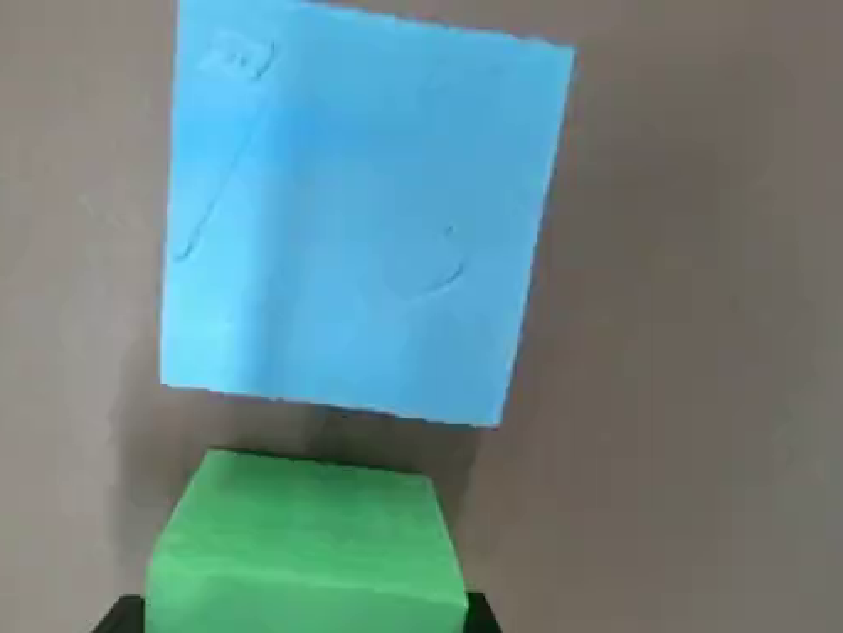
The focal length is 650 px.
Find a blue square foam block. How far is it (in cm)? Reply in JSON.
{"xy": [367, 228], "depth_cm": 10.4}
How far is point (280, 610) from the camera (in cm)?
11.4
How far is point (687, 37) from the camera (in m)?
0.149
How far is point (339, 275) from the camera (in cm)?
10.6
